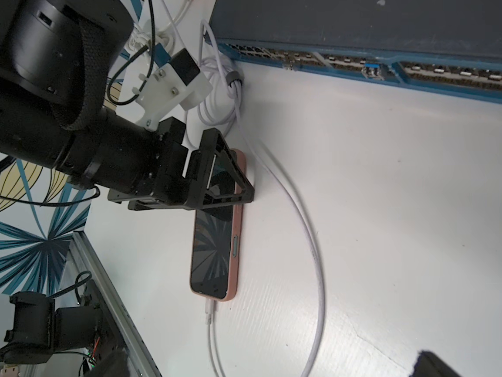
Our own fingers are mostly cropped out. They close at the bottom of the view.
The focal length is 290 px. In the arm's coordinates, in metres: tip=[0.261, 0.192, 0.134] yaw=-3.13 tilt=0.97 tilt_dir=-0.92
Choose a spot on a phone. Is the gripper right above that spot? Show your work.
Phone: at (213, 254)
Where the gripper would land: (402, 326)
Error right in the image: about -0.187 m
Error up in the image: about 0.051 m
Image right, in the arm's axes = (cos(yaw), sin(yaw)) = (cos(-3.13), sin(-3.13)) = (-1.000, -0.012)
Image up, in the arm's axes = (-sin(yaw), cos(yaw)) = (0.012, -1.000)
Move = error right * image right + error up * image up = -0.187 * (-1.000, -0.012) + 0.051 * (0.012, -1.000) = (0.188, -0.049) m
New position = tip + move = (0.261, 0.192) + (0.188, -0.049) = (0.449, 0.143) m
Distance to move = sqrt(0.188^2 + (-0.049)^2) = 0.194 m
Lined up (within 0.02 m)? 0.194 >= 0.02, so no
